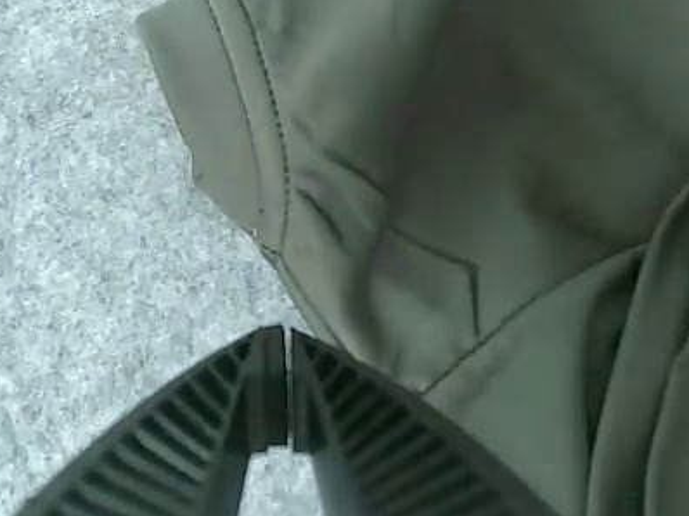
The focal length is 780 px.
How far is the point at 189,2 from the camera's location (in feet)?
0.648

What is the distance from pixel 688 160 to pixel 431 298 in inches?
2.67

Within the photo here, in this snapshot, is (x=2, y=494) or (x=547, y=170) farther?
(x=2, y=494)

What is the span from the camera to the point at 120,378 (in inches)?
8.71

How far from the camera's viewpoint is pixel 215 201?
214 mm

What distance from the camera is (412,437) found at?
0.338 feet

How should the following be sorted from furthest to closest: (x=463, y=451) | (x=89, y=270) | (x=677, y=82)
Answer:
(x=89, y=270)
(x=677, y=82)
(x=463, y=451)

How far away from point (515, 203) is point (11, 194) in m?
0.142

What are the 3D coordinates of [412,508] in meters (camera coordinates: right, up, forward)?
(0.008, -0.029, 0.092)

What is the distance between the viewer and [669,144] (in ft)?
0.603

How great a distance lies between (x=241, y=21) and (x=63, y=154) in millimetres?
69

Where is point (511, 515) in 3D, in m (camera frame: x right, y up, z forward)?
(0.019, -0.028, 0.089)

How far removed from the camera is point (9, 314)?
0.226 m

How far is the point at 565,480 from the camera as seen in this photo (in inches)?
7.24

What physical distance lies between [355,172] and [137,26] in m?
0.081

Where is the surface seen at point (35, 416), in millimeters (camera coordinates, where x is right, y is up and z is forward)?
(-88, -45, 226)

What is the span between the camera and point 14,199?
224 millimetres

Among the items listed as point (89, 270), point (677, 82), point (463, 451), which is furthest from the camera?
point (89, 270)

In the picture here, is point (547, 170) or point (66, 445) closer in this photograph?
point (547, 170)

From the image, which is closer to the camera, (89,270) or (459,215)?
(459,215)

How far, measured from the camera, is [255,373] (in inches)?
4.68

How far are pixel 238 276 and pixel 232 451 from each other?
4.37 inches

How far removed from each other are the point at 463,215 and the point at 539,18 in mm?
51
